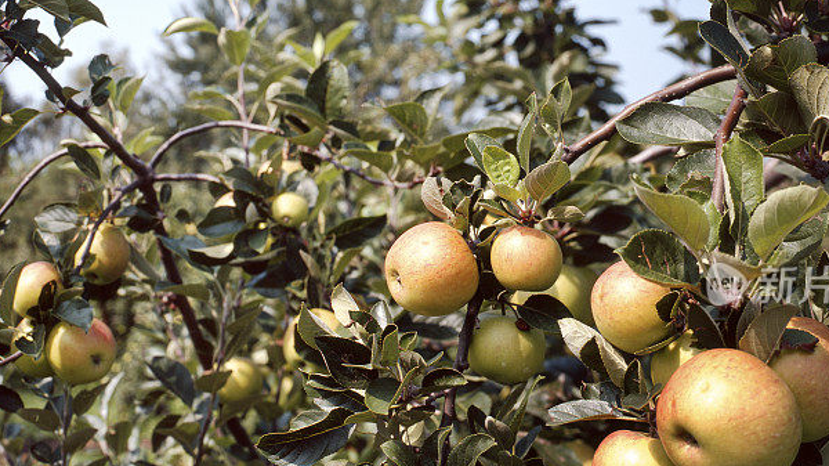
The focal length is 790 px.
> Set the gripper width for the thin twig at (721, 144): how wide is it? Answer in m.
0.007m
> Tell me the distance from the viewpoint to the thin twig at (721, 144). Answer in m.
0.460m
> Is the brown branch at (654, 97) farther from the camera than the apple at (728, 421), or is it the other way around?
the brown branch
